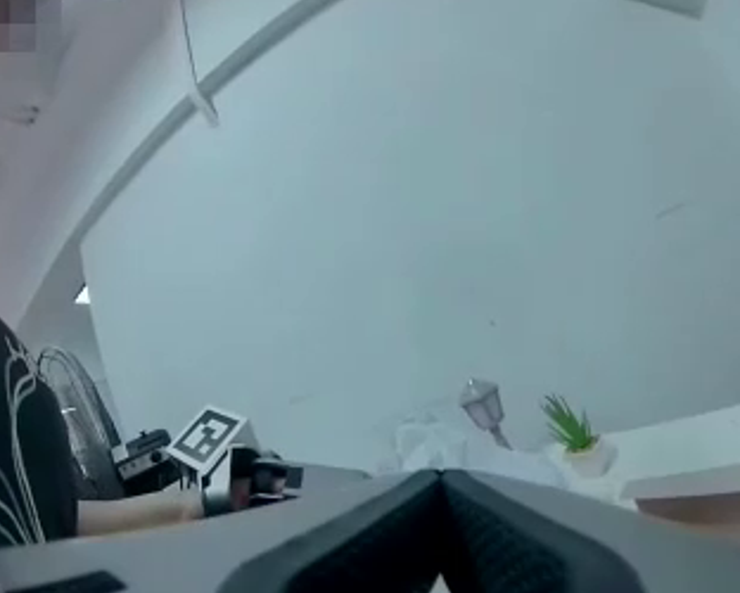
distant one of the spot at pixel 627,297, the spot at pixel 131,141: The spot at pixel 131,141
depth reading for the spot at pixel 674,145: 539 millimeters
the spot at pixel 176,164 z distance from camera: 1183 millimeters
